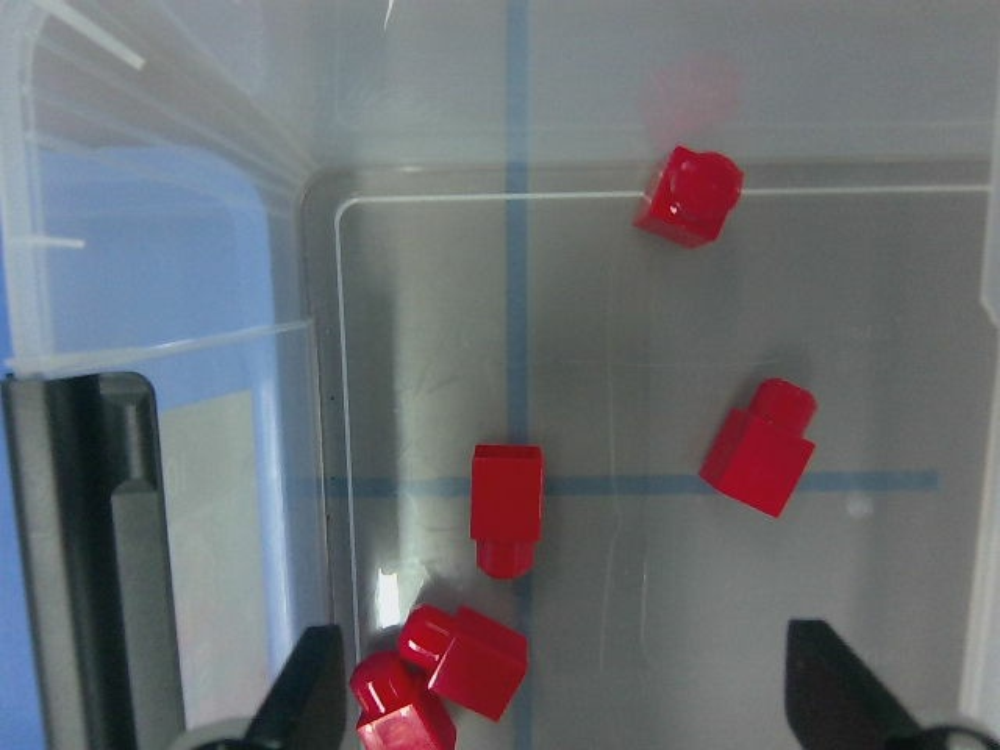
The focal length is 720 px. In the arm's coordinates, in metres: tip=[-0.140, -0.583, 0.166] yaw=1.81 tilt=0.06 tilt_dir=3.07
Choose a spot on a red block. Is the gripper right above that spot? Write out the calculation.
Red block: at (507, 502)
Spot straight below the gripper: (529, 489)
Offset right in the picture ≈ -0.010 m
Offset up in the picture ≈ -0.005 m
Picture right, in the arm's axes = (cos(yaw), sin(yaw)) = (cos(1.81), sin(1.81)) = (-0.237, 0.972)
Picture up, in the arm's axes = (-sin(yaw), cos(yaw)) = (-0.972, -0.237)
Move = offset right × picture right + offset up × picture up = -0.010 × (-0.237, 0.972) + (-0.005) × (-0.972, -0.237) = (0.007, -0.009) m
Target = tip + move = (-0.140, -0.583) + (0.007, -0.009) = (-0.133, -0.592) m
Length of the move = √(0.007² + (-0.009)²) = 0.011 m
Lined up (within 0.02 m)? 0.011 < 0.02, so yes
